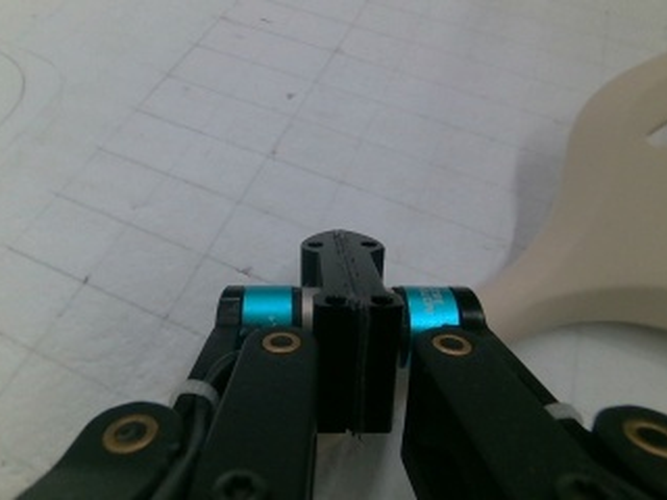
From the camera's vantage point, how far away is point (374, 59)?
0.549ft

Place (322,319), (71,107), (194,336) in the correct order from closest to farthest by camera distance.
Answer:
(322,319) < (194,336) < (71,107)

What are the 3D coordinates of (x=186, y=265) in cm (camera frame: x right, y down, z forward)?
(-3.8, 0.4, 11.4)

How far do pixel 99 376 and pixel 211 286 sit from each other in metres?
0.033

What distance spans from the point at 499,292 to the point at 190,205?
84 millimetres

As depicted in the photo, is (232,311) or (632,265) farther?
(632,265)

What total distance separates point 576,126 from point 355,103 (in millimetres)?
66

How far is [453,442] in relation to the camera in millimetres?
57

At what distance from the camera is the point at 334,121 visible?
147mm

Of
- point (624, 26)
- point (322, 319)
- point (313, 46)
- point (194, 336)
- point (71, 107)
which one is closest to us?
point (322, 319)

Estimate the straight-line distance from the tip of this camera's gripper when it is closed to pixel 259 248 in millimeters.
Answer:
21

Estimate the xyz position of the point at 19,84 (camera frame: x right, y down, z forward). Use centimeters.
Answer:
(-10.5, -5.6, 14.2)

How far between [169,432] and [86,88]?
136mm

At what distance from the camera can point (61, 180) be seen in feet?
0.405

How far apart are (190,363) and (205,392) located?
0.141ft

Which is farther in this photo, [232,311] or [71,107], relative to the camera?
[71,107]

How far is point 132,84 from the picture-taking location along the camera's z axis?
14.7cm

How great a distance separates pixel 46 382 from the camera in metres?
0.094

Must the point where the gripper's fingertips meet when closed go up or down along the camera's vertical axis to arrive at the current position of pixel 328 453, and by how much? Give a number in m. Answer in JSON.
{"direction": "down", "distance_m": 0.035}

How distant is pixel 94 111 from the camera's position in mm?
139

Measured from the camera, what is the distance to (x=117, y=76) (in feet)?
0.488

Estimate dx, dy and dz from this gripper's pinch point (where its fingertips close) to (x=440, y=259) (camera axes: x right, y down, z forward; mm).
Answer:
(29, -5, 10)

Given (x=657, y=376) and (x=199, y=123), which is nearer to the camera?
(x=657, y=376)

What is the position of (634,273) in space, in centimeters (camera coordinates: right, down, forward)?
(6.9, 0.6, 11.0)

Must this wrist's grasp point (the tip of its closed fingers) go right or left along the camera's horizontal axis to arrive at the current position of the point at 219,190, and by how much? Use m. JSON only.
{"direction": "left", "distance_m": 0.032}

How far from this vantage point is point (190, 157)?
133 millimetres
